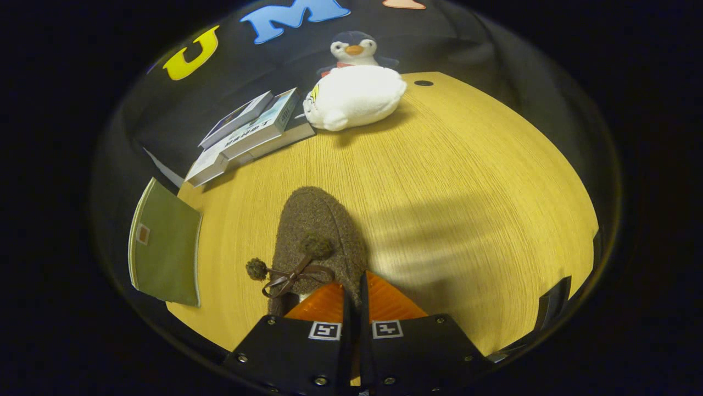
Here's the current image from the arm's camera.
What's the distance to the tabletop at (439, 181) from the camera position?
It's roughly 8.3 in from the lens.

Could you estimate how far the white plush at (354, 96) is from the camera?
9.2 in, roughly.

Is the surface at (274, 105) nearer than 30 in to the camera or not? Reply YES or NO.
YES

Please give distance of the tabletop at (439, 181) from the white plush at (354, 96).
Around 7.7 in.

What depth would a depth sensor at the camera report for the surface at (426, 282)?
6.2 in.

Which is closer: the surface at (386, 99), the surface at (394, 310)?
I'd say the surface at (394, 310).

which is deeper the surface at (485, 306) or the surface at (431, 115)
Probably the surface at (431, 115).

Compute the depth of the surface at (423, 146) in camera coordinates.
Estimated at 9.6 in.

